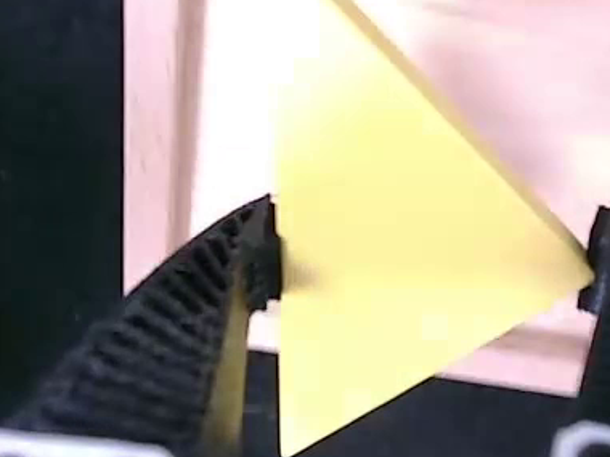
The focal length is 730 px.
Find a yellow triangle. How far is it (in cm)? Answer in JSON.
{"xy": [422, 254], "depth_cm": 11.4}
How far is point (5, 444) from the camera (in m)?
0.077
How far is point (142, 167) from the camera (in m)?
0.156
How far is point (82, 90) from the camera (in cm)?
15.7
